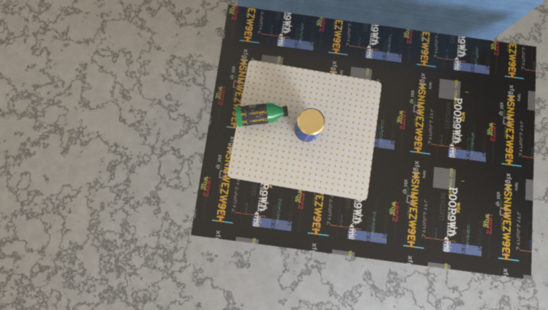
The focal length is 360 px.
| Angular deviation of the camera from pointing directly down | 9° |
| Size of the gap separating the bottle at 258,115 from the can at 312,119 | 0.029 m |
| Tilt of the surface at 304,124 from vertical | 90° |
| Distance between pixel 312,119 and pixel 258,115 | 0.155 m |
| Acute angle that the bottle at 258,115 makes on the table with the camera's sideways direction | 7° |
